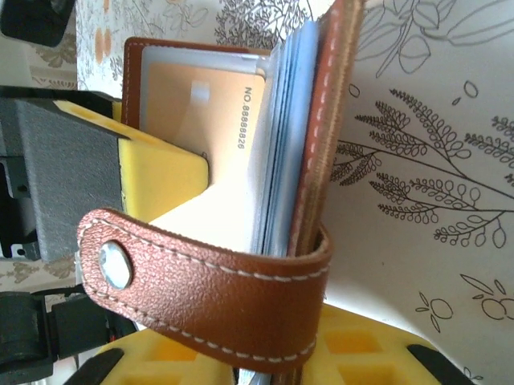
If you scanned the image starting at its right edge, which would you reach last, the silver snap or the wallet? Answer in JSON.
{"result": "the silver snap"}
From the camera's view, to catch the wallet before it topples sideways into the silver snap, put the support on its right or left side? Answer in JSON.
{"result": "left"}
